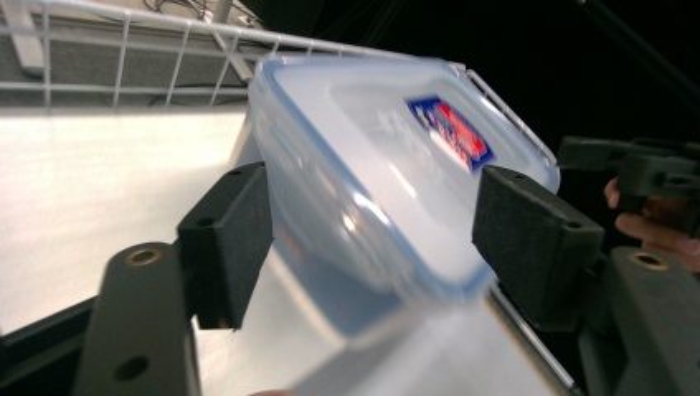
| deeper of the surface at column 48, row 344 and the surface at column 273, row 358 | The surface at column 273, row 358 |
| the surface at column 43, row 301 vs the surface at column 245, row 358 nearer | The surface at column 43, row 301 |
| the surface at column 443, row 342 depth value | 48.0 cm |
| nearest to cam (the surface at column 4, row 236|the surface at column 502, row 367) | The surface at column 4, row 236 |
